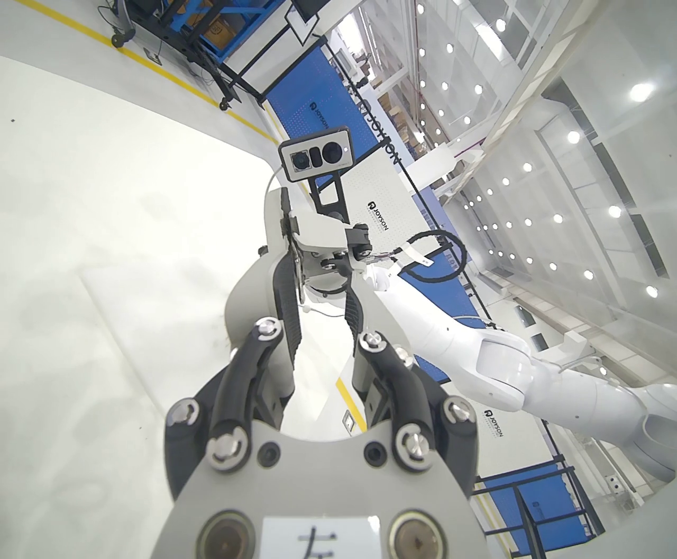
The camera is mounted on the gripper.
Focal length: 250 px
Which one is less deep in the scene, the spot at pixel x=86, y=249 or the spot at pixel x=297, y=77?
The spot at pixel x=86, y=249

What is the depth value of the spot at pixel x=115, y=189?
286 mm

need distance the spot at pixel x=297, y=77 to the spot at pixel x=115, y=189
3725 mm

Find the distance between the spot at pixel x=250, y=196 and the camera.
554 mm

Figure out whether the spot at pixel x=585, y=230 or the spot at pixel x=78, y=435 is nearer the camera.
The spot at pixel x=78, y=435

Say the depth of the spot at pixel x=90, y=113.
294 mm

